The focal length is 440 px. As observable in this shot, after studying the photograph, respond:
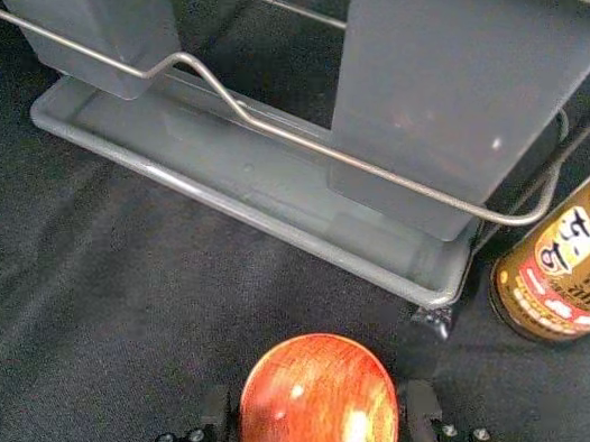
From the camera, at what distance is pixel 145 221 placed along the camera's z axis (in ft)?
0.730

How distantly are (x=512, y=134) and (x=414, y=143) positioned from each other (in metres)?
0.030

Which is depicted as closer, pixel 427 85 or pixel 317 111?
pixel 427 85

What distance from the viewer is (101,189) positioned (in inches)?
9.03

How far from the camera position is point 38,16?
17.5cm

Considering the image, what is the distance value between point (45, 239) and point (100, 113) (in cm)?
7.4

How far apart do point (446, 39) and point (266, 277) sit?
13.5 cm

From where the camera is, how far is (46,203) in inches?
8.84

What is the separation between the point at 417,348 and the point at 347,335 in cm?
3.3

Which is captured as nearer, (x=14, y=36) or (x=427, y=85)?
(x=427, y=85)

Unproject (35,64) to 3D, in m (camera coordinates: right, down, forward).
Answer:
(-0.157, -0.094, 0.265)

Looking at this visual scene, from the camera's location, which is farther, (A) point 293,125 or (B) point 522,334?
(A) point 293,125

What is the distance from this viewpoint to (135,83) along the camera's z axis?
0.196 m

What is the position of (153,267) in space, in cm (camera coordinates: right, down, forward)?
(-6.9, 2.3, 21.2)

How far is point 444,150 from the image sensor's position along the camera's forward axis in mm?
140

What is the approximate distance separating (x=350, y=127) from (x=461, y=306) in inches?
4.33

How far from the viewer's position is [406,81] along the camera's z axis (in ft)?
0.411

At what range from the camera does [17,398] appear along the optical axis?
7.28 inches

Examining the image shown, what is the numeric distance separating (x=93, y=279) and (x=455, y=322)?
0.173 meters

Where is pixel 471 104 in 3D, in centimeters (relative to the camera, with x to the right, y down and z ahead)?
(4.8, -3.1, 12.1)

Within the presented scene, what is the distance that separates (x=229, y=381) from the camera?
0.632 ft

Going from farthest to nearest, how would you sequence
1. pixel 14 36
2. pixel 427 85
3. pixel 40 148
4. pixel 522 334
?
pixel 14 36 → pixel 40 148 → pixel 522 334 → pixel 427 85

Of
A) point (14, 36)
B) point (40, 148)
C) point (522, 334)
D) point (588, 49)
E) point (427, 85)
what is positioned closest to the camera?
point (588, 49)
